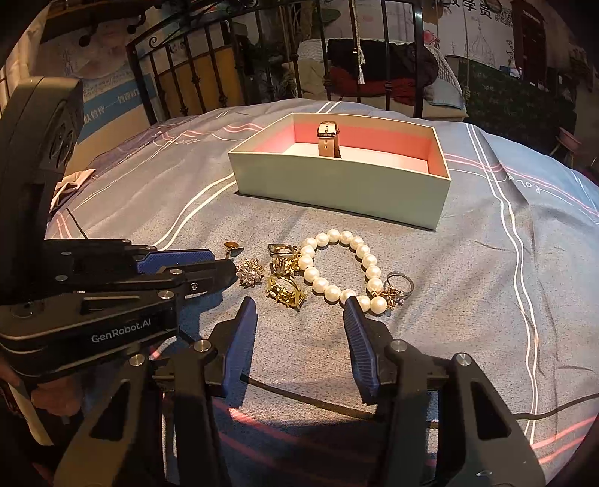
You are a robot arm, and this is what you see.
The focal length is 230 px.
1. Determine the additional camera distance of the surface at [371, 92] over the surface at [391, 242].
From the viewpoint, the surface at [371, 92] is farther than the surface at [391, 242] by approximately 896 mm.
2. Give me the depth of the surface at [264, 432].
The distance between the camera and the surface at [264, 432] comes out to 74 mm.
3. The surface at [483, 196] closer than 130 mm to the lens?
nope
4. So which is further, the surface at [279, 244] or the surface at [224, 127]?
Of the surface at [279, 244] and the surface at [224, 127], the one farther from the camera is the surface at [224, 127].
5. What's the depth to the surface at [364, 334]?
The surface at [364, 334] appears at a camera distance of 81 mm.
